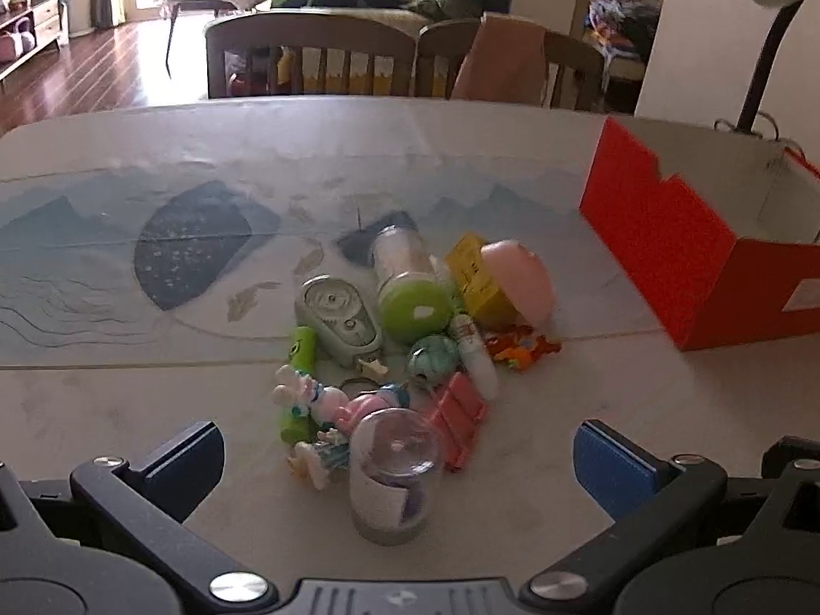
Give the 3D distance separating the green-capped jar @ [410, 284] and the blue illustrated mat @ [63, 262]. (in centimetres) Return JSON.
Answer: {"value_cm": 29.3}
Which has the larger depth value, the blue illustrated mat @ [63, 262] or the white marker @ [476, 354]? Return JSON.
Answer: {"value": "blue illustrated mat"}
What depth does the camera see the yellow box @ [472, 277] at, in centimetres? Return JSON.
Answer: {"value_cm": 38.6}
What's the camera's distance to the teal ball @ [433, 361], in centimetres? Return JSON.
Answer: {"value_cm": 33.0}
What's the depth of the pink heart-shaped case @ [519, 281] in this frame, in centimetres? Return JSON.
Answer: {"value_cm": 36.0}
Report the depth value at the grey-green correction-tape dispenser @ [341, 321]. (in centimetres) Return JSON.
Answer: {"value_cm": 35.9}
